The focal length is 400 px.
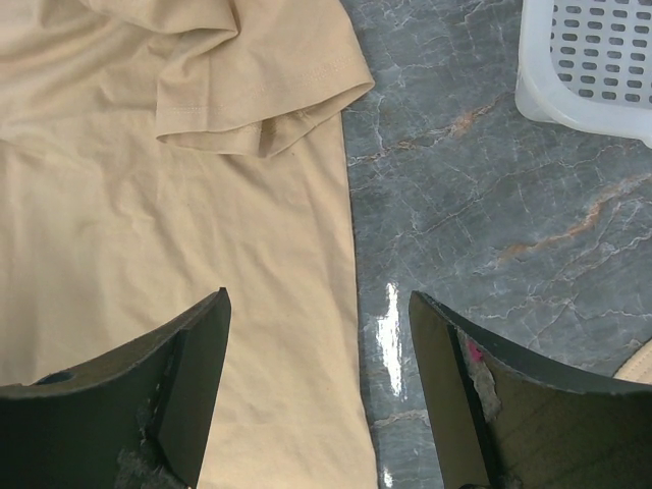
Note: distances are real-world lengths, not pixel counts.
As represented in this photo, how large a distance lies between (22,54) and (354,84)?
0.837 feet

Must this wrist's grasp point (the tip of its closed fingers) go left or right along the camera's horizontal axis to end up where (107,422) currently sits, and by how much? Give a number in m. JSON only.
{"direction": "left", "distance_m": 0.034}

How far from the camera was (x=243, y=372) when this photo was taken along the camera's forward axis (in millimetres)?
294

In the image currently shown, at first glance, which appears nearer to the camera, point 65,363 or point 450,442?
point 450,442

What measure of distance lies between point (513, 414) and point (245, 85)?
282 mm

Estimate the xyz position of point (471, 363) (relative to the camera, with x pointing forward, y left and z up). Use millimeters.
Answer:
(88, -33, -26)

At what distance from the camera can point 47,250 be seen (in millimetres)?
301

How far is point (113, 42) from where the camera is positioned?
0.298 meters

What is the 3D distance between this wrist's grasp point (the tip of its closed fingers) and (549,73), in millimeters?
148

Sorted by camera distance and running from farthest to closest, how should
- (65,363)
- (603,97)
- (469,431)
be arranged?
(65,363) → (603,97) → (469,431)

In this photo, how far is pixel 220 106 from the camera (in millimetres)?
292

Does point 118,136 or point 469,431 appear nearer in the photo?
point 469,431

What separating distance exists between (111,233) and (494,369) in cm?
29.6

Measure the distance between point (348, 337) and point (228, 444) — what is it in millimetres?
121

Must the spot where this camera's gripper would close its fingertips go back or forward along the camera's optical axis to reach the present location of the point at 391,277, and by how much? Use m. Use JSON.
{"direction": "forward", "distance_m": 0.140}

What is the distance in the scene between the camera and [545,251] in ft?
0.931

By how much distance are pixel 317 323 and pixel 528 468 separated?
22.9 cm

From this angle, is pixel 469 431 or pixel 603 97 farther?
pixel 603 97

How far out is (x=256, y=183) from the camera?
0.294m

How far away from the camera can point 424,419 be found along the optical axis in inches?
11.36

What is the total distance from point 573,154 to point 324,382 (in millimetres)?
244

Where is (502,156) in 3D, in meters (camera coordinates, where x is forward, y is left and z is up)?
(0.285, -0.129, 0.064)

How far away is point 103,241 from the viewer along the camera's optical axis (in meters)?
0.299

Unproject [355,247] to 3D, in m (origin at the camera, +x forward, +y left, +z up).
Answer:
(0.290, -0.023, -0.001)

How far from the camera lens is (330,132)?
291 millimetres

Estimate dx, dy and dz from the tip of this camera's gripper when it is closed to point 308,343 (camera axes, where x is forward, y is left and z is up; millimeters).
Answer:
(143, 10, -51)

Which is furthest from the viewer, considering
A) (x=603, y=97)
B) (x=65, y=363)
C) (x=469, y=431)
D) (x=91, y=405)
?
(x=65, y=363)
